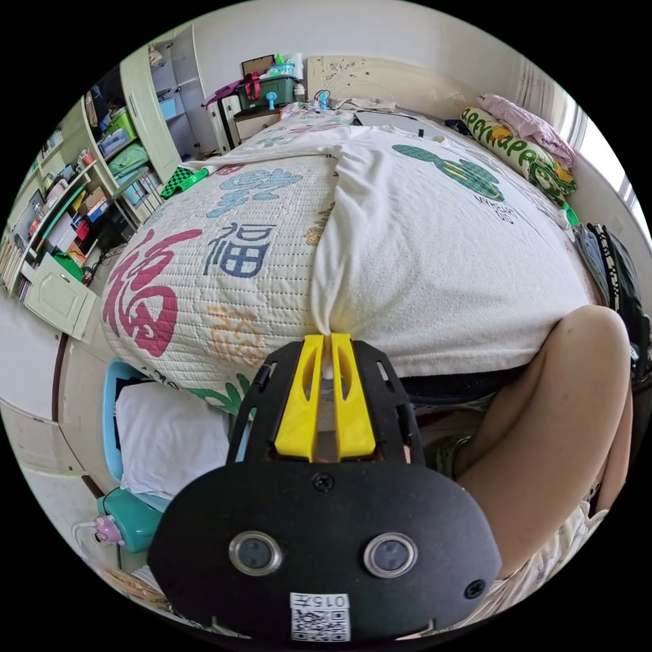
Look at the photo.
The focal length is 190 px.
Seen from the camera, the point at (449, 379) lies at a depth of 25.8 cm.
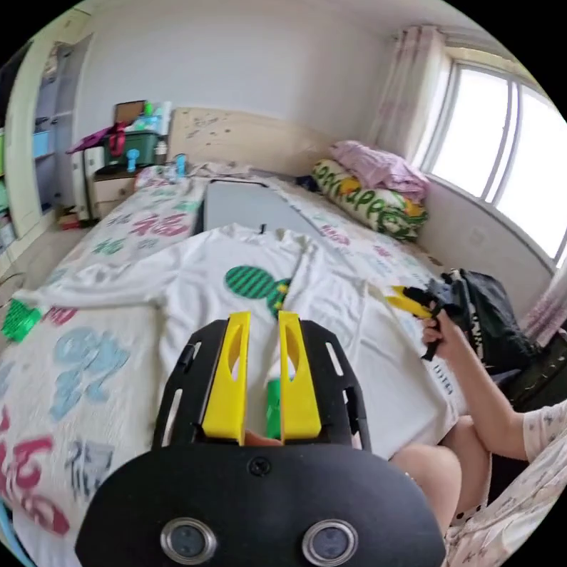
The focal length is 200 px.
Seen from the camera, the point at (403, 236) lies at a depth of 215.8 cm.
